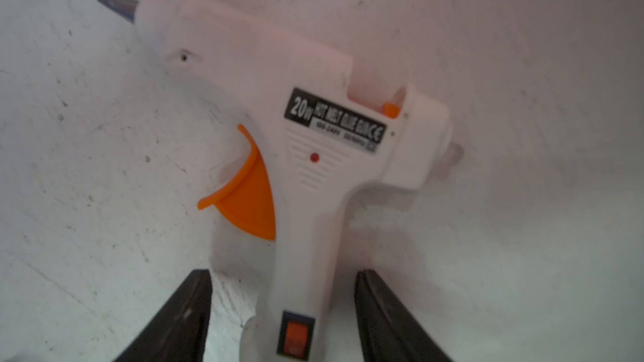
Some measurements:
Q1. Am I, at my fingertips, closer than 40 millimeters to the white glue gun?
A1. no

